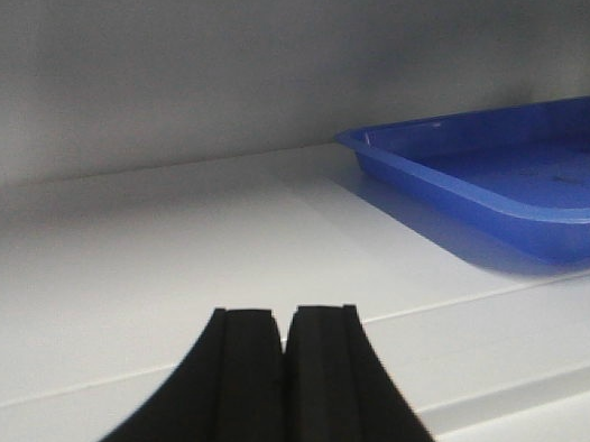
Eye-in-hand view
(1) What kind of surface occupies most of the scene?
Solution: A plain white, flat surface.
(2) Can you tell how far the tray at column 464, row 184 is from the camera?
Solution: Maybe 11.6 inches.
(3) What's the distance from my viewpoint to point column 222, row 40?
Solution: 20.7 inches from the camera.
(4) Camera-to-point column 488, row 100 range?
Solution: 25.0 inches from the camera.
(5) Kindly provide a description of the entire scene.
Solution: A blue, shallow container with a raised rim rests on the right side of a white surface and is partly cut off by the edge of the frame. A plain grey backdrop rises behind the surface. Two dark gripper fingers extend into view from the bottom of the image.
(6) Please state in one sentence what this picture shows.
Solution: The picture shows a blue tray-like container on a white surface, with dark gripper fingers visible at the bottom edge.
